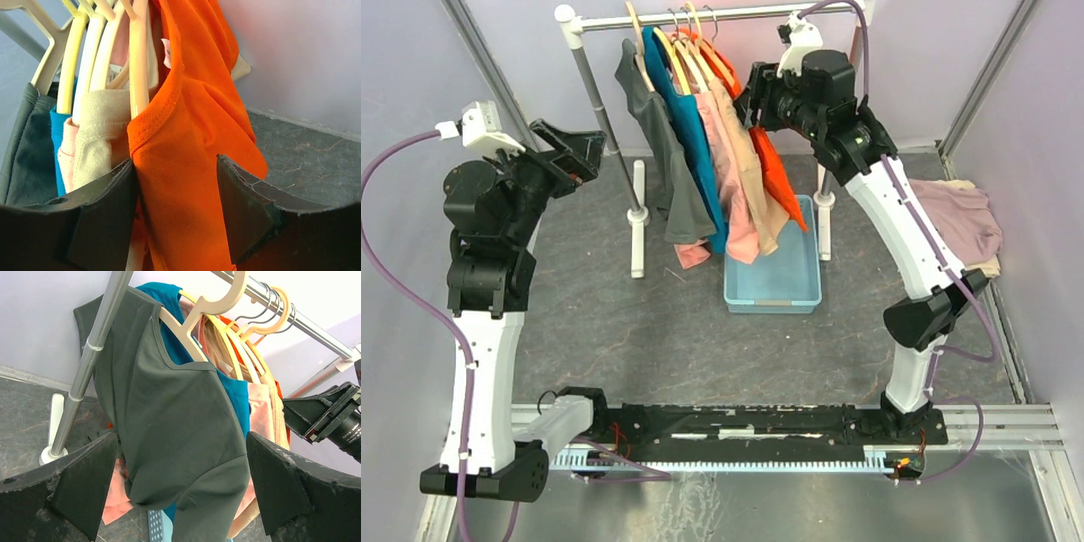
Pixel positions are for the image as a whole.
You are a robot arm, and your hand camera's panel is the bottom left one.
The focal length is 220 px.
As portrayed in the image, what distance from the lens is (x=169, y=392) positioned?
12.61 inches

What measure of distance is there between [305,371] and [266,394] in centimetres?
68.6

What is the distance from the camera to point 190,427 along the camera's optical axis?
0.302 m

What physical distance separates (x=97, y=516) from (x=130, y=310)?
0.333 m

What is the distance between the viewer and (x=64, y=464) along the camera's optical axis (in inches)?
3.64

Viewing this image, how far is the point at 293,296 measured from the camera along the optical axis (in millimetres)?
565

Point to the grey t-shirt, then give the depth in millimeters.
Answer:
(169, 418), 334 millimeters

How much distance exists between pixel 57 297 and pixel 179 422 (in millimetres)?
399

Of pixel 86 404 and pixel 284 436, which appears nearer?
pixel 284 436

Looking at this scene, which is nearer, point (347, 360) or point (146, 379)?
point (146, 379)

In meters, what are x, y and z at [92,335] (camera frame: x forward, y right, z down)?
(0.282, -0.112, -0.090)

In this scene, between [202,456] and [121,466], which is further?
[121,466]

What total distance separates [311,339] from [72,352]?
0.734 m

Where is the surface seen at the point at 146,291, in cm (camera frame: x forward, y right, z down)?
(36.5, -5.7, -19.0)

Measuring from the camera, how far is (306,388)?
1.710 ft

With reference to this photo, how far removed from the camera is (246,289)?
266 mm

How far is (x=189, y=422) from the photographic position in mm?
304

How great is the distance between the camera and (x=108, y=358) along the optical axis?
44.0cm
